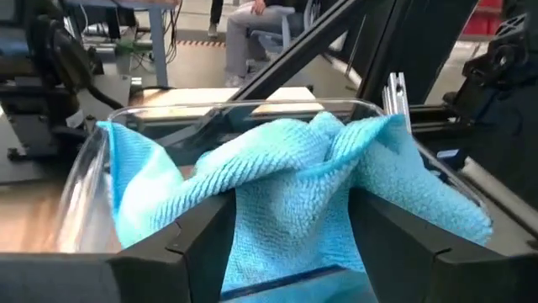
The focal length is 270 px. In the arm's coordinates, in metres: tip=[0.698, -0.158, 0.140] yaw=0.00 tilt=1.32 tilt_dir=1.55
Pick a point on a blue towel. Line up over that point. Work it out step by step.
Blue towel: pixel (286, 185)
Where the gripper would land: (295, 201)
Gap right in the image ~ -0.006 m
Gap up in the image ~ -0.008 m (measured in the arm's xy plane; from this camera angle, the point appears above the landing spot)
Image right, in the arm's axes = (cos(yaw), sin(yaw)) = (cos(0.00), sin(0.00)) = (1.000, 0.000)
Image up, in the arm's axes = (-sin(yaw), cos(yaw)) = (0.000, 1.000)
Move = gap right * image right + gap up * image up = -0.006 * (1.000, 0.000) + (-0.008) * (0.000, 1.000) = (-0.006, -0.008) m
Target = tip + move = (0.698, -0.158) + (-0.006, -0.008) = (0.692, -0.166) m
Length of the move = sqrt((-0.006)**2 + (-0.008)**2) = 0.010 m
Lined up already (within 0.02 m)? 0.010 < 0.02, so yes
